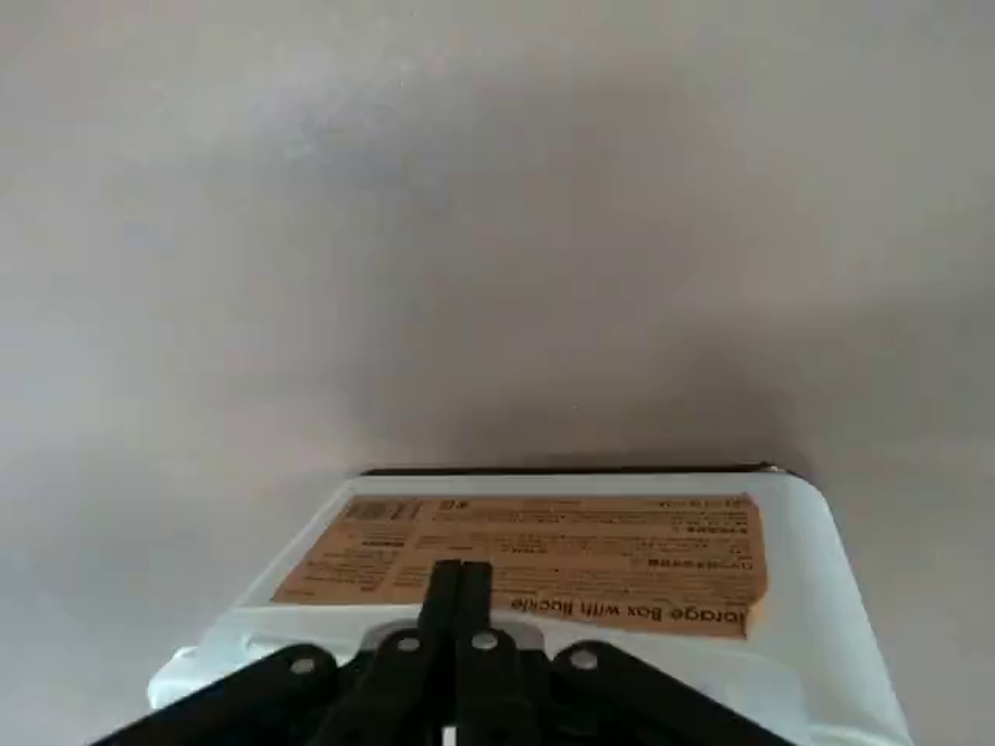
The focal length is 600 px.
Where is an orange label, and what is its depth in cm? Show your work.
Pixel: (669, 563)
Endpoints: (297, 565), (764, 565)
Size in pixels = 764 − 297 = 467 px
Physical size ≈ 15.1 cm
Depth = focal length × physical size ÷ size in pixels = 600 × 15.1 ÷ 467 = 19.4 cm
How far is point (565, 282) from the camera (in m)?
0.20
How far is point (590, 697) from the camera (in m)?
0.09
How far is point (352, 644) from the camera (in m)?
0.17
